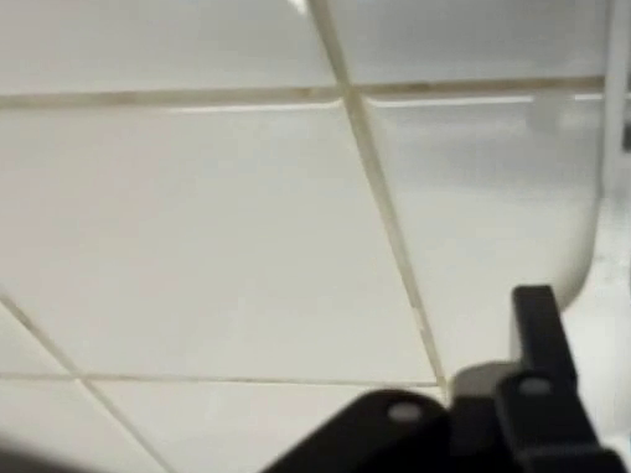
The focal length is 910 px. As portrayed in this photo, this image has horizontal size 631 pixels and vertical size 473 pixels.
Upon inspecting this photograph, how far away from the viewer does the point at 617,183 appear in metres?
0.167

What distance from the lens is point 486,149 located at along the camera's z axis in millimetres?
167

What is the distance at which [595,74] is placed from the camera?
0.147m

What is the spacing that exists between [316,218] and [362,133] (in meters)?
0.031

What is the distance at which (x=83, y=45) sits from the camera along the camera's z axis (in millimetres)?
167

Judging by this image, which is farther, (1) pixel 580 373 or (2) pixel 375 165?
(1) pixel 580 373

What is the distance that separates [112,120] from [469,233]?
7.5cm

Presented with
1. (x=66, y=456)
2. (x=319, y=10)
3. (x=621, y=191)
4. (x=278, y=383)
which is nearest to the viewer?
(x=319, y=10)

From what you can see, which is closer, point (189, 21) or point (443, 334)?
point (189, 21)

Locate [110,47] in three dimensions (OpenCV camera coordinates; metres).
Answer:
(-0.035, -0.033, 0.166)

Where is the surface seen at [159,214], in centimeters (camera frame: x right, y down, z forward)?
(-3.3, -0.5, 20.6)

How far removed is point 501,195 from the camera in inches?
6.95

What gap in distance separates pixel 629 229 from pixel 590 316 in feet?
0.113

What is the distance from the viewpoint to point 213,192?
0.642 feet

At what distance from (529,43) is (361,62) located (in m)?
0.029

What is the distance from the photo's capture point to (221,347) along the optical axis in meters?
0.253

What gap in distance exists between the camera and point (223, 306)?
0.235 meters

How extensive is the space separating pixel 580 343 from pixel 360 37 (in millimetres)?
105

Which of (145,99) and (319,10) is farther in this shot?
(145,99)

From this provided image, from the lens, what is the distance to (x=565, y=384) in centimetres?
12.5

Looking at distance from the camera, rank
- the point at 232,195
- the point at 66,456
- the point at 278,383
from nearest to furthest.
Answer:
1. the point at 232,195
2. the point at 278,383
3. the point at 66,456

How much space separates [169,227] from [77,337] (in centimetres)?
7.0

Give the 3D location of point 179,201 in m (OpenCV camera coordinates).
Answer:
(-0.029, -0.008, 0.201)
